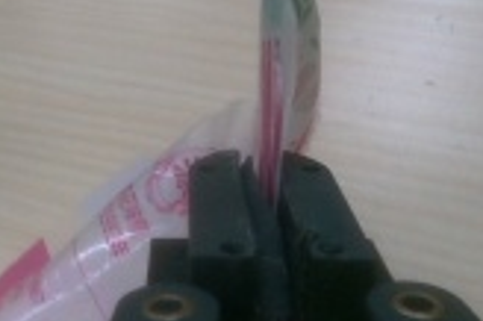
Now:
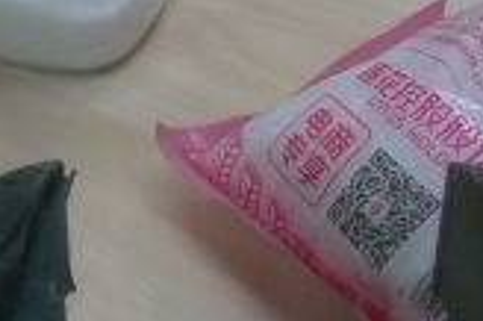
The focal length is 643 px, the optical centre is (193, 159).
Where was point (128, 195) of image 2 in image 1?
out of view
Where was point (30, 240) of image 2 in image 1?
on the gripper
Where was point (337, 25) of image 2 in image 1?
[34, 228]
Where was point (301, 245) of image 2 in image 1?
out of view
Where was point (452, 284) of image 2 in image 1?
out of view
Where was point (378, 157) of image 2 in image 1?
out of view
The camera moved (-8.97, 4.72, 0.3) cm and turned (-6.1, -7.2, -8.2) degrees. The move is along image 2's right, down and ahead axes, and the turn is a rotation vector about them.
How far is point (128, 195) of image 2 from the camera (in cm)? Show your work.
In image 1: out of view, so can't triangulate
Depth ≈ 21.3 cm
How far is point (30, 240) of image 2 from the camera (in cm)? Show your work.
In image 1: it moves with the camera, so can't triangulate
Depth ≈ 8.3 cm
